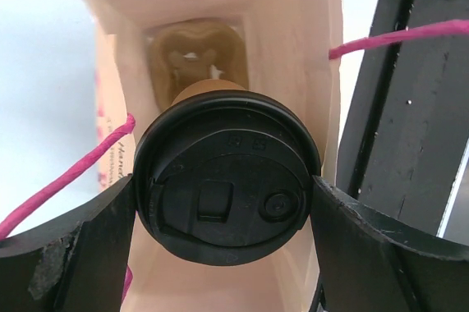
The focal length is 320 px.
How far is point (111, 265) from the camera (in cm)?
11.2
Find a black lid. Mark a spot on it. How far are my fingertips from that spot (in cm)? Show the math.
Where the fingertips would meet: pixel (223, 181), depth ≈ 14.9 cm
Black lid: pixel (227, 162), depth ≈ 12.9 cm
Ahead = object depth - fingertip depth = 12.9 - 14.9 = -2.0 cm
Right of the fingertips ≈ 0.2 cm
Down from the fingertips ≈ -1.0 cm
Total distance = sqrt(ahead^2 + right^2 + down^2) = sqrt((-2.0)^2 + 0.2^2 + (-1.0)^2) = 2.2 cm
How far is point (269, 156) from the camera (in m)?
0.130
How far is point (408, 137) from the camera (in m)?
0.410
